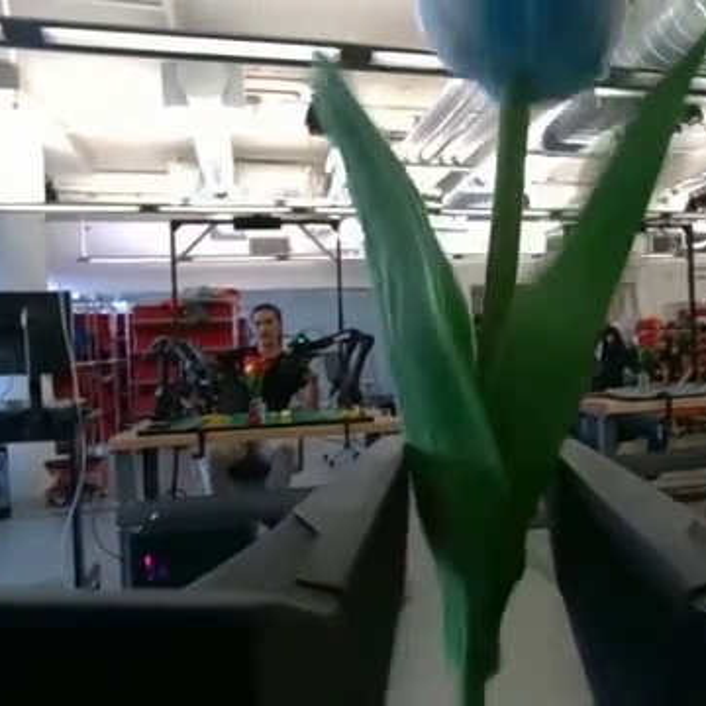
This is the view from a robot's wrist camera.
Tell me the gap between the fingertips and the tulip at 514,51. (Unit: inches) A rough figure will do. I'd put it at 3 in.
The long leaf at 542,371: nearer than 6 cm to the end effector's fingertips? yes
